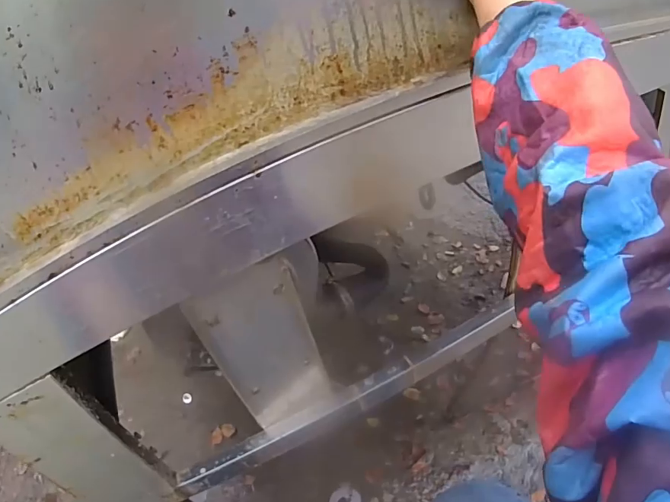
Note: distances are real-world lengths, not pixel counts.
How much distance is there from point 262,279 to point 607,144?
307 millimetres

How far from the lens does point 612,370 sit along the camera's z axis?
15.6 centimetres

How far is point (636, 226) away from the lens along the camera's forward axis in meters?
0.175

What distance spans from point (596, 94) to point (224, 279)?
1.044ft

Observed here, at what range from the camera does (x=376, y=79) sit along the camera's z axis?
0.399m

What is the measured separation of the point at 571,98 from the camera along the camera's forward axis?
21.2cm

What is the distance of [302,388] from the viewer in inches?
22.84

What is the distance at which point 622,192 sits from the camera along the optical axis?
178 millimetres

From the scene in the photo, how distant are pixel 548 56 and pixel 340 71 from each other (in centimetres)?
19.0

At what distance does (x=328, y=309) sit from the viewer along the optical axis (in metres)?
0.611

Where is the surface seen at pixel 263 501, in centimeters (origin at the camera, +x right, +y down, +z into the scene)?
(-16.5, 56.0, 93.1)

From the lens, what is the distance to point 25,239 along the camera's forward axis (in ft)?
1.094

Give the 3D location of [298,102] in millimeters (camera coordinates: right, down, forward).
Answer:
(-32, -127, 382)

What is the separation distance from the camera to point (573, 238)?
0.650ft

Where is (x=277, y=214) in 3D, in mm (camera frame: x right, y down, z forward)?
(-48, -31, 382)
